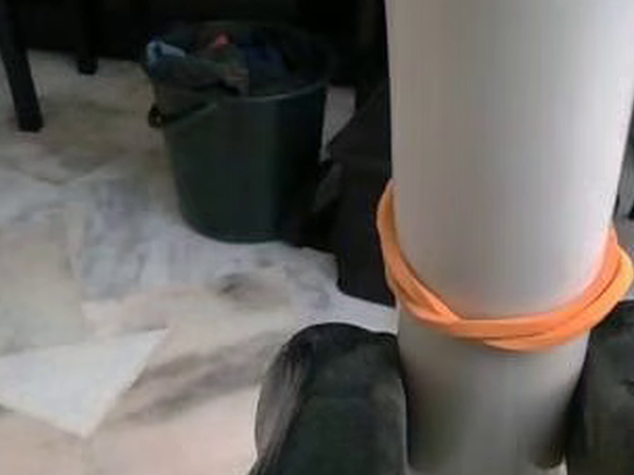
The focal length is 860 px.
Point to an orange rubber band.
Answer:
[505, 331]

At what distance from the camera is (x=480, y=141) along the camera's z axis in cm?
6.9

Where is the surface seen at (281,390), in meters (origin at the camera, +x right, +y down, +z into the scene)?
(-0.004, 0.016, 0.091)

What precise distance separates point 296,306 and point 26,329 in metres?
0.358

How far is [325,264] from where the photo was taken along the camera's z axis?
1.305 m

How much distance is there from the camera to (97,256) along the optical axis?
4.304 ft

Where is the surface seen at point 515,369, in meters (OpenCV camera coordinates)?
(0.019, 0.013, 0.080)

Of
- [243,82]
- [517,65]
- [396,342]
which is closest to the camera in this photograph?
[517,65]

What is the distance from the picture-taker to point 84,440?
1026 mm

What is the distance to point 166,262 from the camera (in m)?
1.305

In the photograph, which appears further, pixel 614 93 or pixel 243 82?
pixel 243 82

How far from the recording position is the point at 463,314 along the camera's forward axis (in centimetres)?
7.8

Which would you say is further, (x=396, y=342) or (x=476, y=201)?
(x=396, y=342)

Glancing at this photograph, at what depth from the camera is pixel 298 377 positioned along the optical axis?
0.088m

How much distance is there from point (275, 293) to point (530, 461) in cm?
116.3

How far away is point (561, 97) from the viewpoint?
0.215 ft

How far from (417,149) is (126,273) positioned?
48.85 inches
